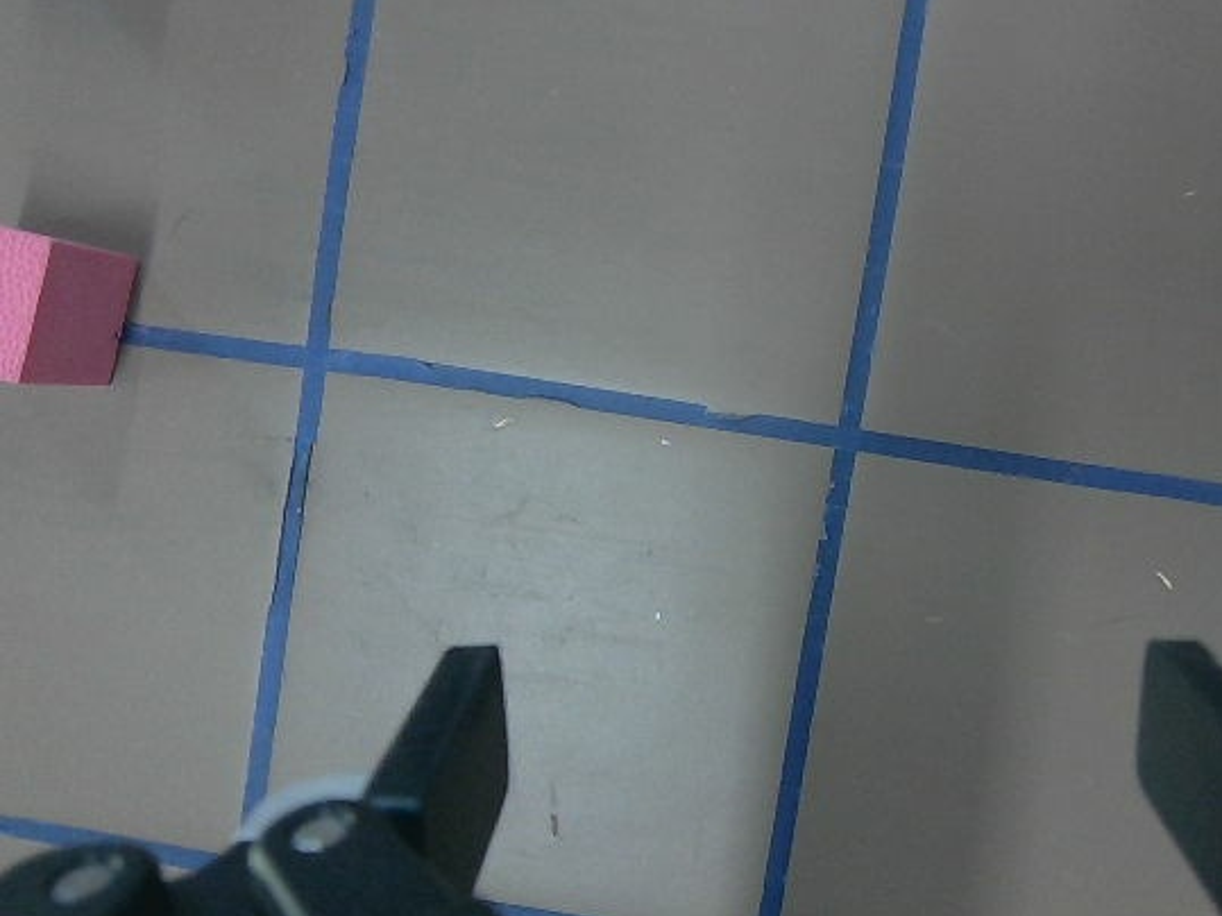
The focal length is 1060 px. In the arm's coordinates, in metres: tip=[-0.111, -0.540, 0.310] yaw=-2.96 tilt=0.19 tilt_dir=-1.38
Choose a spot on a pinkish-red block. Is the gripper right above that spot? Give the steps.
Pinkish-red block: at (62, 289)
Where the gripper would land: (789, 483)
Offset right in the image ~ -0.295 m
Offset up in the image ~ 0.088 m
Image right, in the arm's axes = (cos(yaw), sin(yaw)) = (cos(-2.96), sin(-2.96)) = (-0.984, -0.181)
Image up, in the arm's axes = (-sin(yaw), cos(yaw)) = (0.181, -0.984)
Move = offset right * image right + offset up * image up = -0.295 * (-0.984, -0.181) + 0.088 * (0.181, -0.984) = (0.306, -0.033) m
Goal = tip + move = (-0.111, -0.540) + (0.306, -0.033) = (0.195, -0.573) m
Length of the move = sqrt(0.306**2 + (-0.033)**2) = 0.308 m
Lined up (within 0.02 m)? 0.308 >= 0.02, so no
